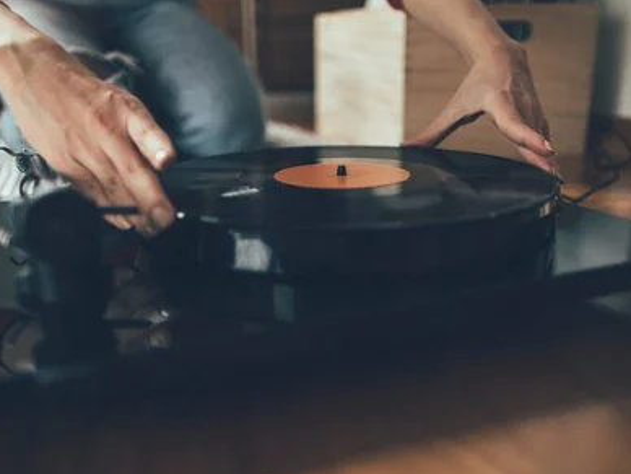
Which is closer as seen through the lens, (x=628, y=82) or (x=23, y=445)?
(x=23, y=445)

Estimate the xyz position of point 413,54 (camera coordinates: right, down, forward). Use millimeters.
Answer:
(186, -346, 1415)

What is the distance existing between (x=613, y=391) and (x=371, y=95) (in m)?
1.20

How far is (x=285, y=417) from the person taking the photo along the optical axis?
44 centimetres

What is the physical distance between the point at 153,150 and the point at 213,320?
0.14m

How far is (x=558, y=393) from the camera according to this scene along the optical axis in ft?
1.54

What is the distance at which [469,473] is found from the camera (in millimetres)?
389

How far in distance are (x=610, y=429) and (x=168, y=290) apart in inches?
10.9

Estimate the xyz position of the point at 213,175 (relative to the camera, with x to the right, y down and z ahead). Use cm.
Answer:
(-8, -5, 60)

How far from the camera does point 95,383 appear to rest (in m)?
0.36

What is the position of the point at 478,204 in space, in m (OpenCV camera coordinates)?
(0.11, -0.02, 0.49)

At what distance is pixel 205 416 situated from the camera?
0.44 metres

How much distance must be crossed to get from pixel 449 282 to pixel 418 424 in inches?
3.5

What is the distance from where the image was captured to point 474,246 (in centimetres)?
46

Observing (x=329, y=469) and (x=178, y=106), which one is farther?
(x=178, y=106)

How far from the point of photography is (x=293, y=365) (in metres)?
0.50

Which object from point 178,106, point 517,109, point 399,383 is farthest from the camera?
point 178,106

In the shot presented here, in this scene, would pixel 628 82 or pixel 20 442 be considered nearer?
pixel 20 442

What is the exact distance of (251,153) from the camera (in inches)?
27.1

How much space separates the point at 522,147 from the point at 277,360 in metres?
0.35

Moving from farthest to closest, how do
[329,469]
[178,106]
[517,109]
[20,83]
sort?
[178,106]
[517,109]
[20,83]
[329,469]

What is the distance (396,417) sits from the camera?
0.44 meters

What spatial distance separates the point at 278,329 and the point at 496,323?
24 cm
